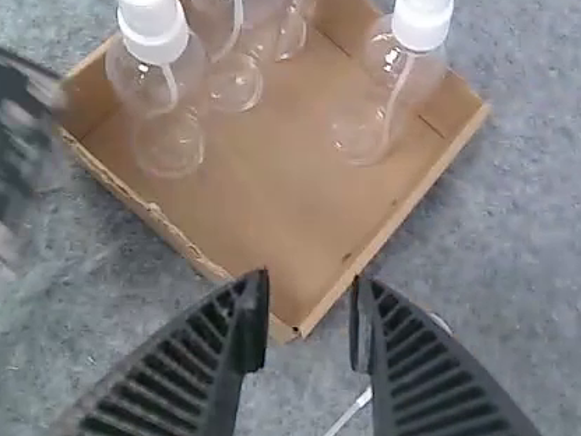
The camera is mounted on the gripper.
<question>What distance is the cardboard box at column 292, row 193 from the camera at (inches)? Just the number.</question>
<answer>14.2</answer>
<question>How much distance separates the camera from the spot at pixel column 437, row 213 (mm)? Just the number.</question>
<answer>383</answer>
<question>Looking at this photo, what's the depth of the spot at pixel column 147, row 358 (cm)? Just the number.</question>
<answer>11.0</answer>
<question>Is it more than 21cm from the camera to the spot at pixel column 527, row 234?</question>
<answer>yes</answer>
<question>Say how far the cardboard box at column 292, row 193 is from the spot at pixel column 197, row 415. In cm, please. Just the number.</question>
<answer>26.5</answer>
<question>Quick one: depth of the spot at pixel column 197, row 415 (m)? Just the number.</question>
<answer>0.100</answer>
